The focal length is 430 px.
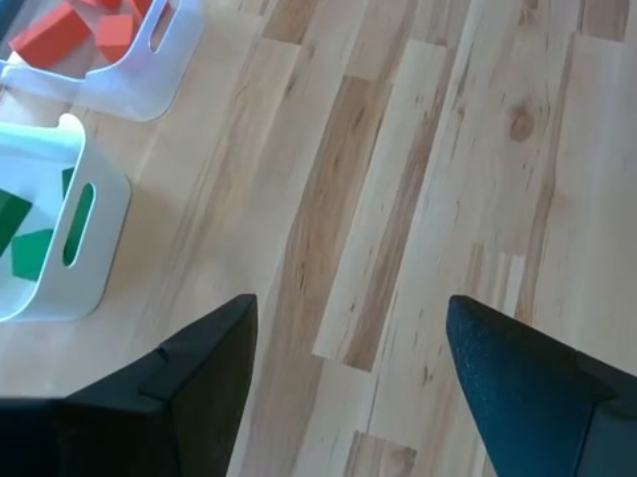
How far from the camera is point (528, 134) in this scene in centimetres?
34.4

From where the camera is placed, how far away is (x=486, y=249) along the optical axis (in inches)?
12.70

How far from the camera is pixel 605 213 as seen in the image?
32.3 cm

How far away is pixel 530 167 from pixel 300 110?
0.628 feet

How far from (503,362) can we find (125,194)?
0.330 m

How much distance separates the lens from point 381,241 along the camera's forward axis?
1.081 ft

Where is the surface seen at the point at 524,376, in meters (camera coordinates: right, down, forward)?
(0.036, 0.024, 0.075)

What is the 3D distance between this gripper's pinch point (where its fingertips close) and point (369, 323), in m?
0.211

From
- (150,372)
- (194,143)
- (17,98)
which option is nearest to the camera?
(150,372)

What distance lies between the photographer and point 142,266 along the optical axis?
33.6 cm

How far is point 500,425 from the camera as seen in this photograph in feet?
0.271

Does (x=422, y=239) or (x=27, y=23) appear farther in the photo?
(x=27, y=23)

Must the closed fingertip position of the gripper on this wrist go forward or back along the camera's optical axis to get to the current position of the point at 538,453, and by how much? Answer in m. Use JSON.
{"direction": "back", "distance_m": 0.037}

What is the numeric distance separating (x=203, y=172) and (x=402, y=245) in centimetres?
17.1

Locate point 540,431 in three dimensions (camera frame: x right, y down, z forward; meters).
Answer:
(0.037, 0.032, 0.071)

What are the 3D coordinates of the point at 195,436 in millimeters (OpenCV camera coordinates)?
(-18, 29, 63)

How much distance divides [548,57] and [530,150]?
9.0 cm

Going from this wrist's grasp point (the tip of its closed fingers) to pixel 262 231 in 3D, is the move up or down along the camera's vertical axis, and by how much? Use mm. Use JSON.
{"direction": "up", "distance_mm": 26}

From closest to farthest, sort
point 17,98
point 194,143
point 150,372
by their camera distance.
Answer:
point 150,372 → point 194,143 → point 17,98

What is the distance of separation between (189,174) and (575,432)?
1.103ft

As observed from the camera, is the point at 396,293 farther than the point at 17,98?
No

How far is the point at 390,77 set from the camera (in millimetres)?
367

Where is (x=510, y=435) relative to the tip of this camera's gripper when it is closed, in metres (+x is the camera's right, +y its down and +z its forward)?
(0.025, 0.017, -0.030)

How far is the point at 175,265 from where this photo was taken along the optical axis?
335mm

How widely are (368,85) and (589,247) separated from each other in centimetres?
21.6

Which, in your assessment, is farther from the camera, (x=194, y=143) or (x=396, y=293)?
(x=194, y=143)

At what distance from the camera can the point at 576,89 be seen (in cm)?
35.2
